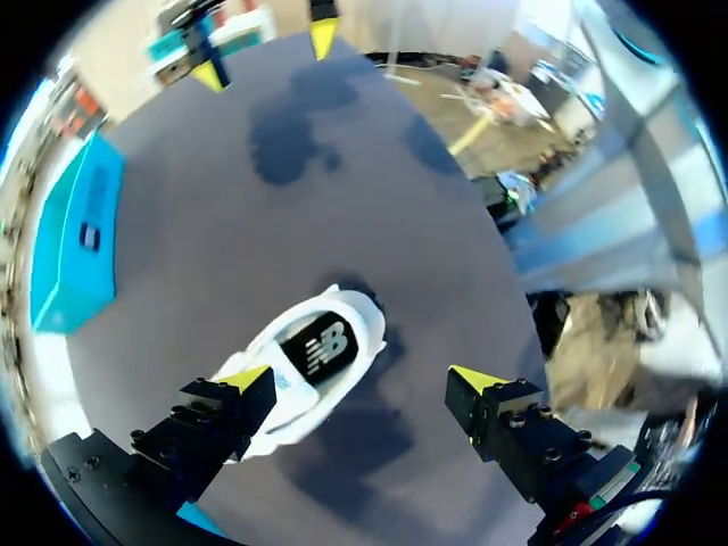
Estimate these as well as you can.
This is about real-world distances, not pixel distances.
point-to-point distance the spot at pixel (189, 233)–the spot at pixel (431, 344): 37.7 centimeters
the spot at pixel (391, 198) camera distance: 31.9 centimeters
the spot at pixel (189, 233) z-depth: 28.9 centimeters
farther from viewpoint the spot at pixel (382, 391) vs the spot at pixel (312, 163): the spot at pixel (312, 163)
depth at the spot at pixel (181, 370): 25.0 centimeters
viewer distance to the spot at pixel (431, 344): 28.5 centimeters
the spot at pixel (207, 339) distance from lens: 26.4 centimeters
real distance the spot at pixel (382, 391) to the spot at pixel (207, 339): 23.6 centimeters
